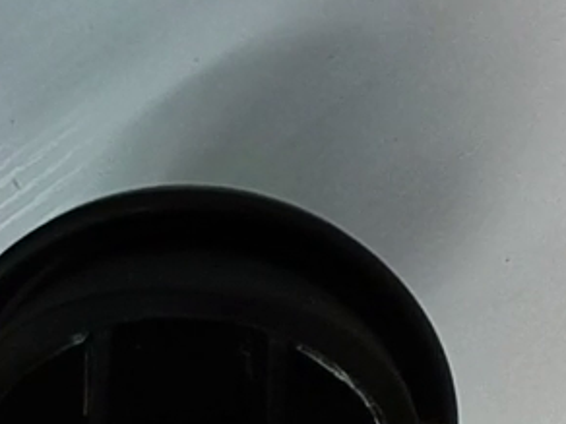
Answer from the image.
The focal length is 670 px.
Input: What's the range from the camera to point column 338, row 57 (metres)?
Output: 0.191 metres
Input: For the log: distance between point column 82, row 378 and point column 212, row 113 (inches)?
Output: 4.4 inches
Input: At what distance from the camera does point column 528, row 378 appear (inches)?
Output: 8.0 inches
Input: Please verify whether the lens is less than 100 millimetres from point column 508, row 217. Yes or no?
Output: no
